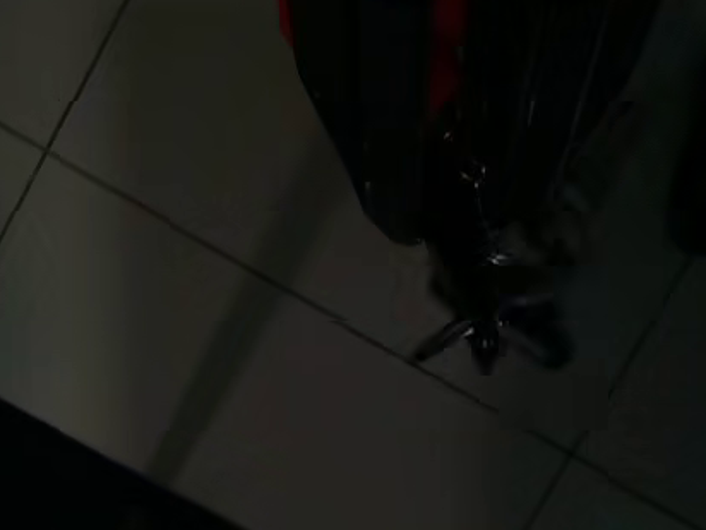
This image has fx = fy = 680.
[request] Where along the depth axis is the spot at pixel 235,414, counting from the camera?
[reply] about 28.0 inches
[request] Depth to the spot at pixel 640,513, please.
[reply] about 26.9 inches
[request] Estimate how far from the lens the spot at pixel 376,76 is.
[reply] about 2.8 inches
[request] what depth is the spot at pixel 124,223 at
[reply] about 27.8 inches
[request] Tell me how far it is between the spot at pixel 124,223 and the spot at pixel 640,513.
[reply] about 24.1 inches
